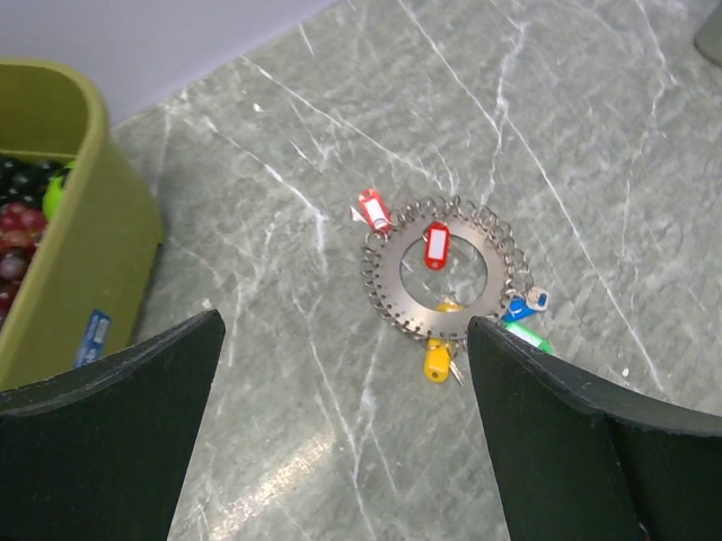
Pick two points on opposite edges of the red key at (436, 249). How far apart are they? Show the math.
Real size ≈ 4.9 cm
Edge pixels: (435, 270), (439, 222)
Size in the image = √((439 - 435)² + (270 - 222)²) = 48 px
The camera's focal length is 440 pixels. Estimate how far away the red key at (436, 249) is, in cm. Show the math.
Distance from the camera = focal length · real size / size in the image = 440 · 4.9 / 48 = 44.9 cm
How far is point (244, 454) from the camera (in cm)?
37.9
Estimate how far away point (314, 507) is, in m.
0.36
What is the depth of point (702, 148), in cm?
49.3
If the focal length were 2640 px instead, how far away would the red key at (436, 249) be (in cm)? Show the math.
Distance from the camera = focal length · real size / size in the image = 2640 · 4.9 / 48 = 269.5 cm
